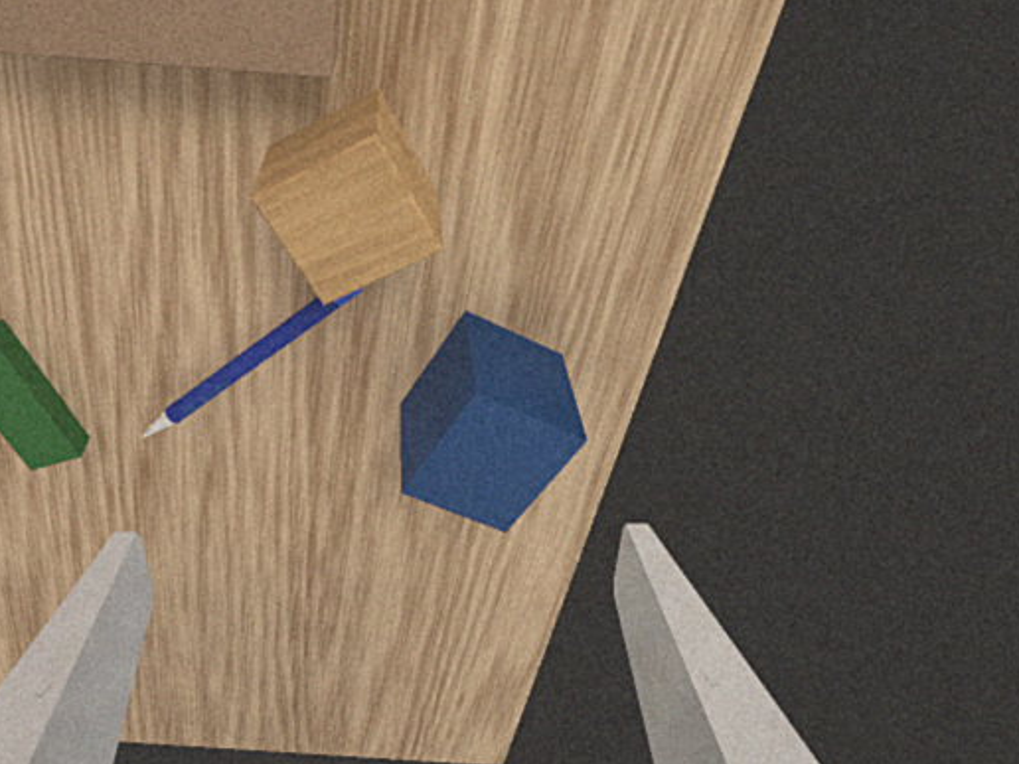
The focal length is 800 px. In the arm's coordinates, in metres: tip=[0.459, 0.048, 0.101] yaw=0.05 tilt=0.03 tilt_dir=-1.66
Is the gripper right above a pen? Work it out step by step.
Pen: pixel (247, 360)
Spot straight below the gripper: (387, 262)
Gap right in the image ~ -0.058 m
Gap up in the image ~ -0.065 m
Image right, in the arm's axes = (cos(yaw), sin(yaw)) = (cos(0.05), sin(0.05)) = (0.999, 0.050)
Image up, in the arm's axes = (-sin(yaw), cos(yaw)) = (-0.050, 0.999)
Move = gap right * image right + gap up * image up = -0.058 * (0.999, 0.050) + (-0.065) * (-0.050, 0.999) = (-0.055, -0.068) m
New position = tip + move = (0.459, 0.048) + (-0.055, -0.068) = (0.404, -0.020) m
Length of the move = sqrt((-0.055)**2 + (-0.068)**2) = 0.087 m
Lined up (within 0.02 m)? 0.087 >= 0.02, so no
